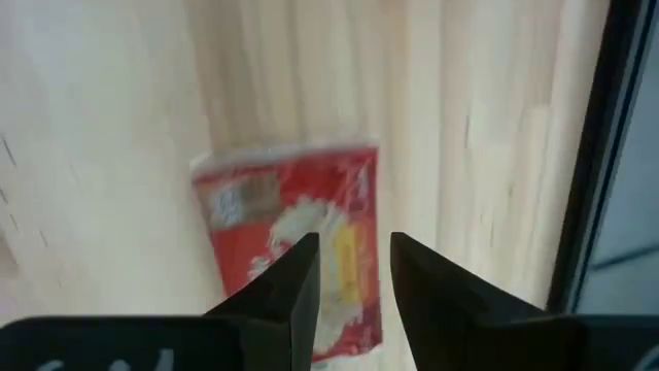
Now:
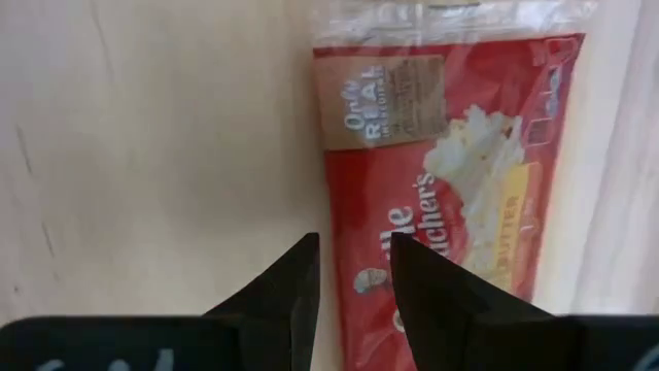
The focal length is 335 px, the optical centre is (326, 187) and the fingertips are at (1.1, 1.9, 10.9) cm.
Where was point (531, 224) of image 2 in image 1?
[367, 259]
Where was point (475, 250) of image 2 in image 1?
[324, 278]
